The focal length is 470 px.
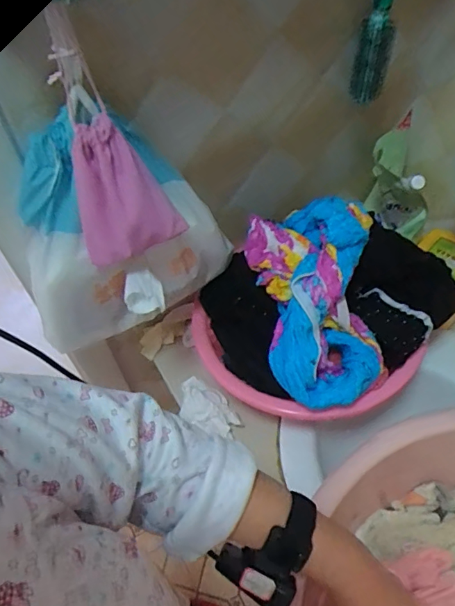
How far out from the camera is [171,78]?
1.664ft

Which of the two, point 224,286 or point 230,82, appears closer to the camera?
point 230,82

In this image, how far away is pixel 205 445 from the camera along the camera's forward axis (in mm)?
380

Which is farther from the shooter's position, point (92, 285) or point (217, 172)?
point (217, 172)

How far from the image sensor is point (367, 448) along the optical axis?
491mm

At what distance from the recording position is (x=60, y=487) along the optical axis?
0.968ft

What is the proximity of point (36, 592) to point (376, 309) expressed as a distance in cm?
52.2

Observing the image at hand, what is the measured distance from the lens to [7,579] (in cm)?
21.9

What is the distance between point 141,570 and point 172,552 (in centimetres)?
8.6

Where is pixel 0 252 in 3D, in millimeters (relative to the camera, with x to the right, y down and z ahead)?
(-272, -60, 563)

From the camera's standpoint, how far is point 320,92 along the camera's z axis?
648 mm

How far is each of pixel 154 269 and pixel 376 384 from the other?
322mm

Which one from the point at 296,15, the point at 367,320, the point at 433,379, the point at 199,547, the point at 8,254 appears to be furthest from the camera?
the point at 433,379

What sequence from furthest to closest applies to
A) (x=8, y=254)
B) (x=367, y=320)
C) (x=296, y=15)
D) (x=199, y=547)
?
(x=367, y=320) > (x=8, y=254) > (x=296, y=15) > (x=199, y=547)

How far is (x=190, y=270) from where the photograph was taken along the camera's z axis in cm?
59.2

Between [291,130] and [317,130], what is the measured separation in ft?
0.140

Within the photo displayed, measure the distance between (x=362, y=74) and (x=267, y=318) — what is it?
329mm

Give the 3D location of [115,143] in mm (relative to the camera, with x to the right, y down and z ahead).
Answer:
(-103, -148, 436)

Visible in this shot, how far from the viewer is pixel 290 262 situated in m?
0.576

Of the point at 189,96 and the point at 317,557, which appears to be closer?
the point at 317,557

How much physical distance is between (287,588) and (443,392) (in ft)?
1.494

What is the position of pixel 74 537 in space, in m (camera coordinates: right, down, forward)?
(-0.088, 0.135, 0.268)

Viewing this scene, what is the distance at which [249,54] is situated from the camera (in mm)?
533
